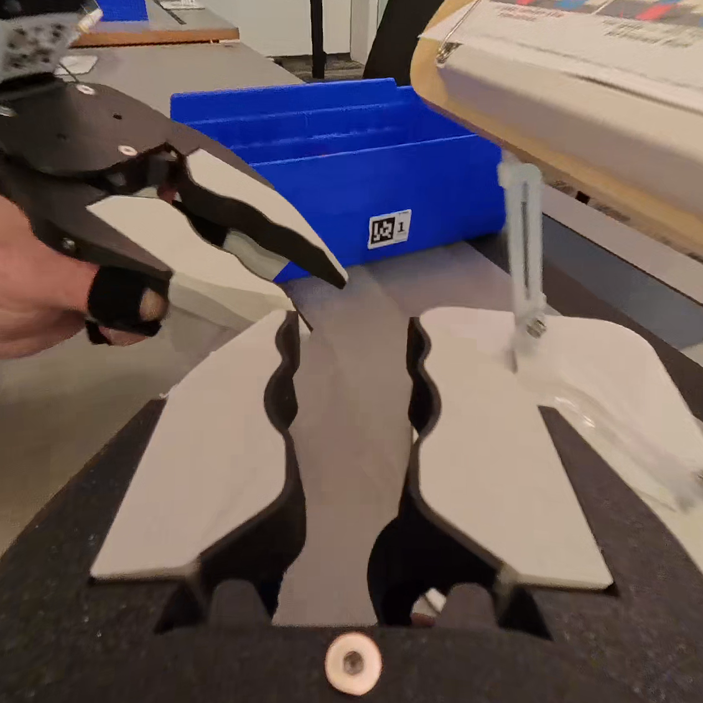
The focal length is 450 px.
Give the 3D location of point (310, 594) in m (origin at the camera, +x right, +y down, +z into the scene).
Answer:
(-0.018, 0.106, 0.195)

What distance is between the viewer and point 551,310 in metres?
0.361

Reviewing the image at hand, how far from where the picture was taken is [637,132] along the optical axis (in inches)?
4.84

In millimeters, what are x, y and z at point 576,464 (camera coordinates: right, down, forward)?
(40, 20, 78)

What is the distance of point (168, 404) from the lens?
9.0cm

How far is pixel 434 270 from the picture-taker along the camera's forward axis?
0.400 meters

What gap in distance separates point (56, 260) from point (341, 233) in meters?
0.226

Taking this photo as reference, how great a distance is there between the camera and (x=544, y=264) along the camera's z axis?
16.32 inches

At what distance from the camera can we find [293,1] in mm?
4405

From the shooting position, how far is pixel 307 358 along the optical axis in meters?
0.309

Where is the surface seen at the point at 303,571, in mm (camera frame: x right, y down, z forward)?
(-22, 100, 202)

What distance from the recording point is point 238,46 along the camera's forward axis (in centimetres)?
148.2

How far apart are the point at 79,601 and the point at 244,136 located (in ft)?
1.630

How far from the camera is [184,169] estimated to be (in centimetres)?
20.4
